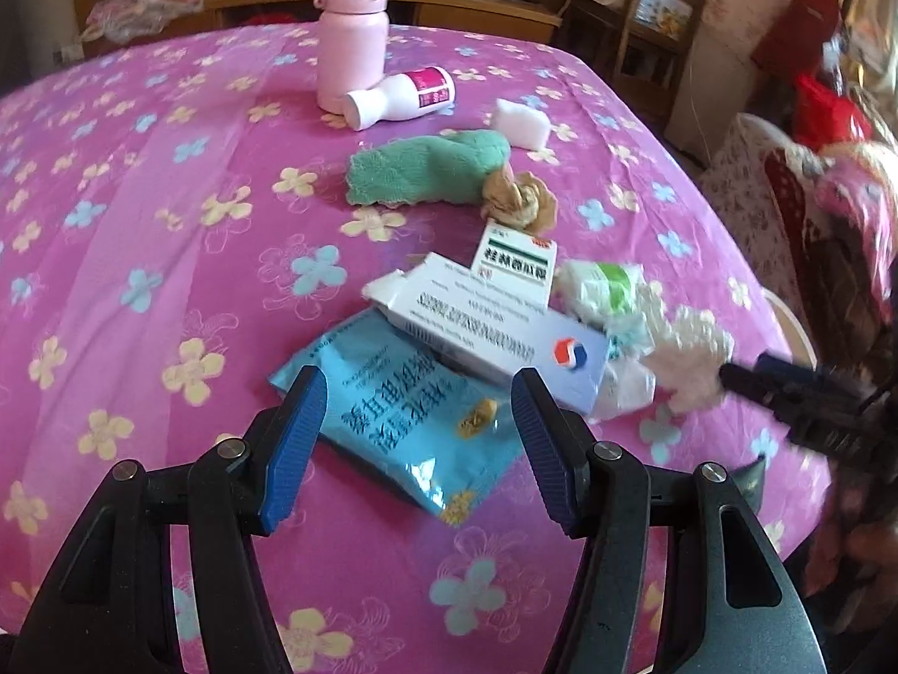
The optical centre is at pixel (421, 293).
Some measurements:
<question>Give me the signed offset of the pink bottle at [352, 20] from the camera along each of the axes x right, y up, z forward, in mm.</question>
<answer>(-60, 238, 285)</answer>
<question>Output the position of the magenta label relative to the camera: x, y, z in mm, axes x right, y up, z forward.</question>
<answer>(13, 195, 344)</answer>
